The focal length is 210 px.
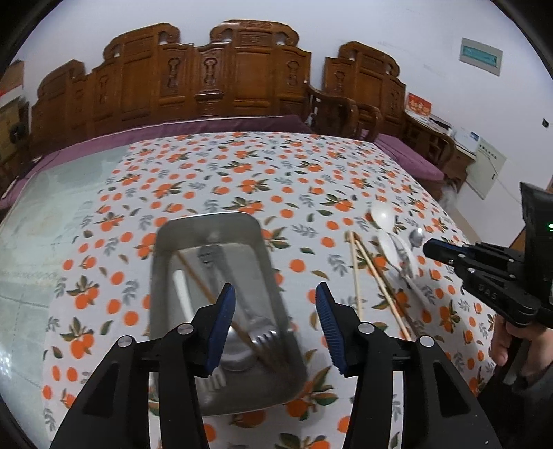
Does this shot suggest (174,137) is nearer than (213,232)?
No

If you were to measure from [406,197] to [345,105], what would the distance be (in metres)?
0.506

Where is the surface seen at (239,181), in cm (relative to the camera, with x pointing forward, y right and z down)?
(39.8, -7.0, -10.3)

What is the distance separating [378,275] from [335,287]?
0.072 meters

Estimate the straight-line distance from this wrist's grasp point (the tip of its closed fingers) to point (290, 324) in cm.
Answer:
5.9

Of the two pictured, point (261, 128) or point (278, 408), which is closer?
point (278, 408)

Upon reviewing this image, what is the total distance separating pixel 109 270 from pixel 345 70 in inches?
60.92

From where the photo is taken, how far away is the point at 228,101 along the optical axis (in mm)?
1024

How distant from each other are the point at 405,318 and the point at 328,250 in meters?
0.150

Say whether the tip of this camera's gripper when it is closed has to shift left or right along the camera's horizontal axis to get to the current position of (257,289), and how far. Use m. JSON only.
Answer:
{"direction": "left", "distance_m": 0.022}

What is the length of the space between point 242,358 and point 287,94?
1318 millimetres

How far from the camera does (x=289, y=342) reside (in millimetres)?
176

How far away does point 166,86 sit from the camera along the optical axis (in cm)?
88.0

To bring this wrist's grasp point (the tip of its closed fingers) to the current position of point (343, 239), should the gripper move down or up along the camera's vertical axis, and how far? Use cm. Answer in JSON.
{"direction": "up", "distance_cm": 2.7}

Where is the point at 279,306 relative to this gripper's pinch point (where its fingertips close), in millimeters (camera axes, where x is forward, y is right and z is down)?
(68, 3, 34)

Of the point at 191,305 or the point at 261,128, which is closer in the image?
the point at 191,305

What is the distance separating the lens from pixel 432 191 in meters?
1.016

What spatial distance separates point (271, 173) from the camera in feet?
1.413

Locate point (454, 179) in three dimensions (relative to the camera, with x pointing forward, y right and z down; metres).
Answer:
(1.250, 1.476, -0.463)

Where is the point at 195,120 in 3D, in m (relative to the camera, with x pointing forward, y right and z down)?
(0.992, -0.448, -0.634)

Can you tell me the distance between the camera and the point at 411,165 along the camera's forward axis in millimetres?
886

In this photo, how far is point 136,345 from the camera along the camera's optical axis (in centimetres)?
6.1

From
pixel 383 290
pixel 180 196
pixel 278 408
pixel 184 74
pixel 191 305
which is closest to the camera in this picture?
pixel 278 408

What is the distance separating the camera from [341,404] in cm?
15.7

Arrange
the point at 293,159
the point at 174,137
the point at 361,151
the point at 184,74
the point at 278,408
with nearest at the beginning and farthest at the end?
1. the point at 278,408
2. the point at 293,159
3. the point at 174,137
4. the point at 361,151
5. the point at 184,74

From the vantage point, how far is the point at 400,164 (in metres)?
0.869
